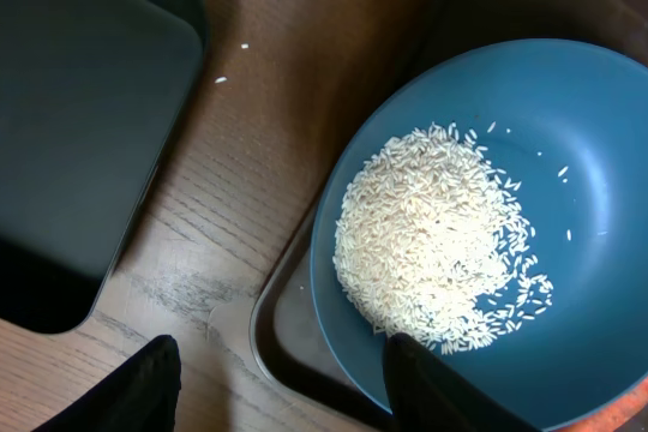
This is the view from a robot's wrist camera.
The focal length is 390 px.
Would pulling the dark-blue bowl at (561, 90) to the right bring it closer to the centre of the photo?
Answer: No.
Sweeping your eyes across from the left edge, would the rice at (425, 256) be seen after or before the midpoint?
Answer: After.
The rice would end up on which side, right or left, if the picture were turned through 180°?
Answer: Left.
